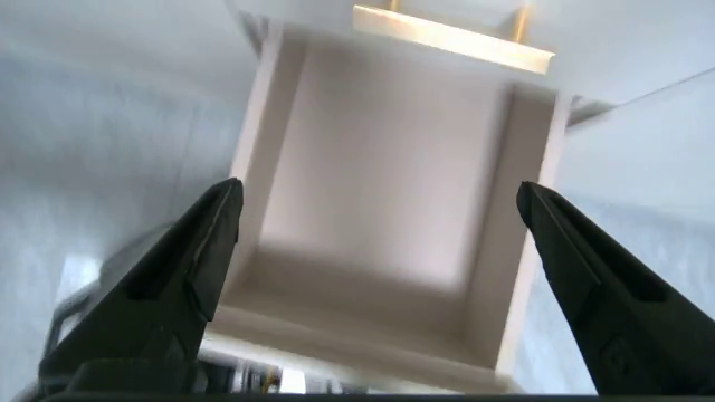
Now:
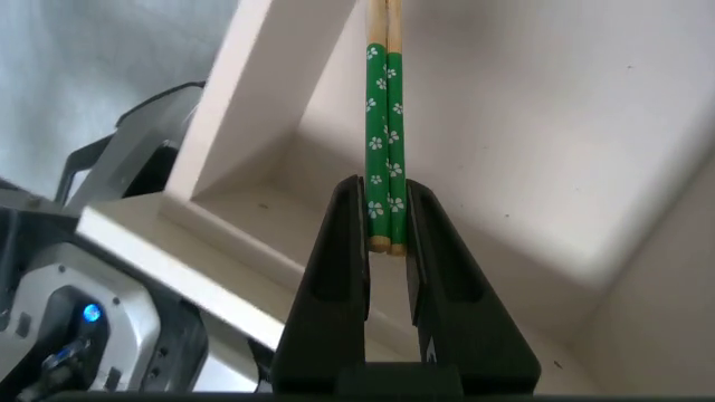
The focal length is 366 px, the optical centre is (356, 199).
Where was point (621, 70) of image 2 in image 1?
[444, 179]
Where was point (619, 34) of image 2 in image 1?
[436, 161]
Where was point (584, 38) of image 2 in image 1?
[419, 167]
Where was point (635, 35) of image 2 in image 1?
[443, 160]
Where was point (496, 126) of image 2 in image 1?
[388, 224]
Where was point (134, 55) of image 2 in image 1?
[100, 219]
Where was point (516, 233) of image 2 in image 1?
[421, 285]
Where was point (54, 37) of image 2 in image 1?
[20, 220]
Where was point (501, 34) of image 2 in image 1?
[375, 173]
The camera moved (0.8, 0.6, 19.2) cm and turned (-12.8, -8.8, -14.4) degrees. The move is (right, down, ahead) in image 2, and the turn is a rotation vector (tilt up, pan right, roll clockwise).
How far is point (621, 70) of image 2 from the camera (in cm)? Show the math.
Match in image 1: (444, 179)
Lens distortion: small
With the camera's turn undone = (444, 179) rotated by (12.8, 8.8, 14.4) degrees = (523, 124)
Shift in x = 523 - 621 = -98 px
Pixels from centre = 523 - 356 = 167 px
Depth = (focal length × move right - pixels from centre × move ahead) / shift = (366 × 0.8 - 167 × 19.2) / (-98) = (292.8 - 3206.4) / (-98) = -2913.6 / (-98) = 29.7 cm
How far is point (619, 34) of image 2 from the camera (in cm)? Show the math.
Match in image 1: (436, 161)
Lens distortion: small
With the camera's turn undone = (436, 161) rotated by (12.8, 8.8, 14.4) degrees = (521, 103)
Shift in x = 521 - 619 = -98 px
Pixels from centre = 521 - 356 = 165 px
Depth = (focal length × move right - pixels from centre × move ahead) / shift = (366 × 0.8 - 165 × 19.2) / (-98) = (292.8 - 3168) / (-98) = -2875.2 / (-98) = 29.3 cm
